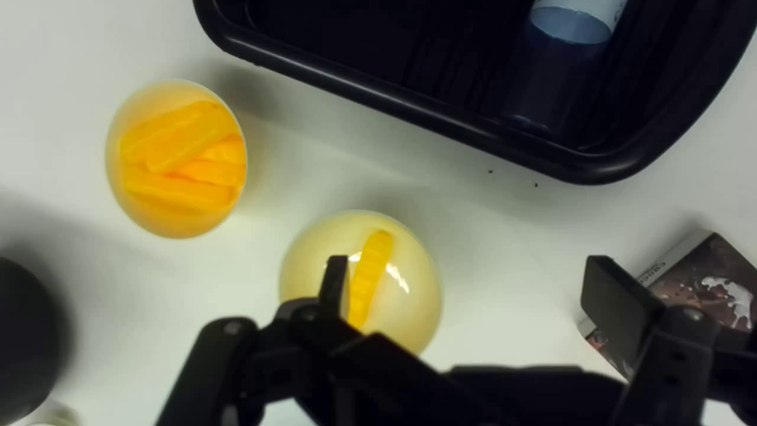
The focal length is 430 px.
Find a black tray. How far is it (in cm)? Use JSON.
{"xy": [378, 97], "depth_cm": 20.3}
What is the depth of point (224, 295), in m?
0.270
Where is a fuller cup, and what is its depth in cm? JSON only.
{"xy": [154, 106], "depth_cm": 23.4}
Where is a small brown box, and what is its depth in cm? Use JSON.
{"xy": [715, 284], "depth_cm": 20.2}
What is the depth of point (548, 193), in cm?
22.7
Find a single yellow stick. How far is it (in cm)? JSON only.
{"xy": [372, 260], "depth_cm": 21.8}
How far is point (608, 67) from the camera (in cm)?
20.2
